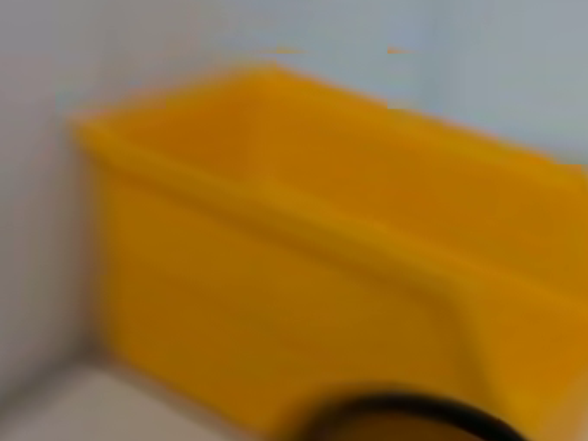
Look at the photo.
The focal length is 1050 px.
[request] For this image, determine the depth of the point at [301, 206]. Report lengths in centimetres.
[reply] 54.8 centimetres.
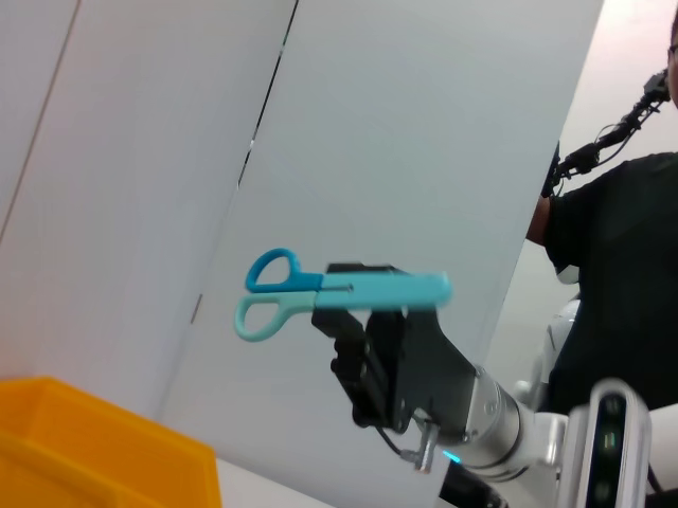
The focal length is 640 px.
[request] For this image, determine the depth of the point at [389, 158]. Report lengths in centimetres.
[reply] 87.5 centimetres.
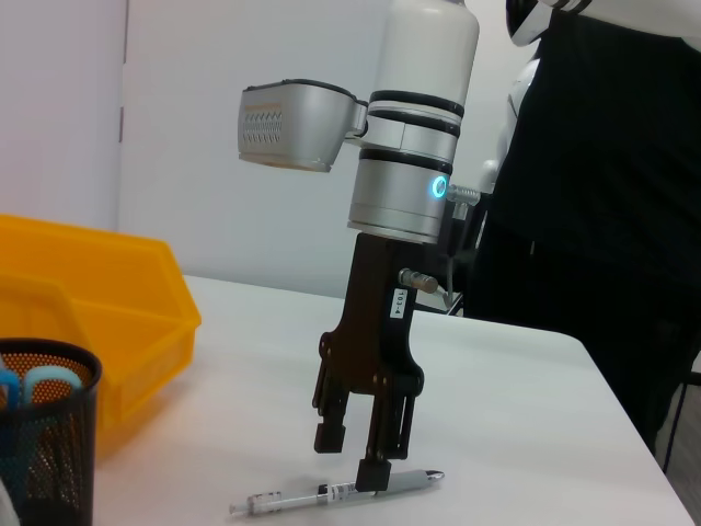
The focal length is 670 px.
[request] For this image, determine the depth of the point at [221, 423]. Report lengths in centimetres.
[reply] 50.3 centimetres.
